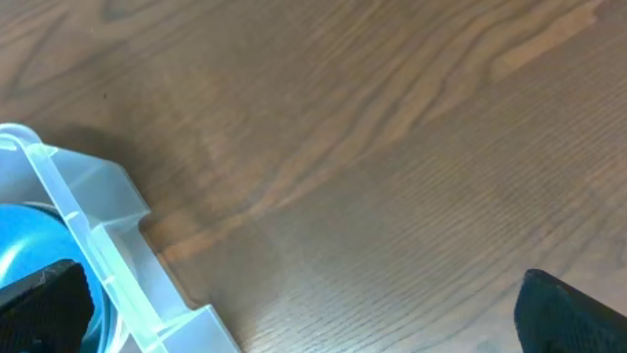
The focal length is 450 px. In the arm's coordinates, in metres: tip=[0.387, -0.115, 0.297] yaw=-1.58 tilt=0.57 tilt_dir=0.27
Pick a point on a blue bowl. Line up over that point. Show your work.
Blue bowl: at (7, 239)
Going straight down, the gripper lands at: (359, 219)
Error right in the picture ≈ -0.305 m
Error up in the picture ≈ -0.019 m
Picture right, in the arm's axes = (cos(yaw), sin(yaw)) = (cos(-1.58), sin(-1.58)) = (-0.009, -1.000)
Picture up, in the arm's axes = (-sin(yaw), cos(yaw)) = (1.000, -0.009)
Move = error right · picture right + error up · picture up = -0.305 · (-0.009, -1.000) + (-0.019) · (1.000, -0.009) = (-0.016, 0.305) m
Target = tip + move = (0.387, -0.115) + (-0.016, 0.305) = (0.371, 0.190) m
Distance to move = √((-0.016)² + 0.305²) = 0.305 m
Lined up already (within 0.02 m)? 0.305 ≥ 0.02, so no
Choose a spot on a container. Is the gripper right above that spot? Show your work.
Container: at (179, 352)
Going straight down, the gripper lands at: (359, 219)
Error right in the picture ≈ -0.124 m
Error up in the picture ≈ -0.090 m
Picture right, in the arm's axes = (cos(yaw), sin(yaw)) = (cos(-1.58), sin(-1.58)) = (-0.009, -1.000)
Picture up, in the arm's axes = (-sin(yaw), cos(yaw)) = (1.000, -0.009)
Move = error right · picture right + error up · picture up = -0.124 · (-0.009, -1.000) + (-0.090) · (1.000, -0.009) = (-0.089, 0.125) m
Target = tip + move = (0.387, -0.115) + (-0.089, 0.125) = (0.298, 0.010) m
Distance to move = √((-0.089)² + 0.125²) = 0.153 m
Lined up (within 0.02 m)? 0.153 ≥ 0.02, so no
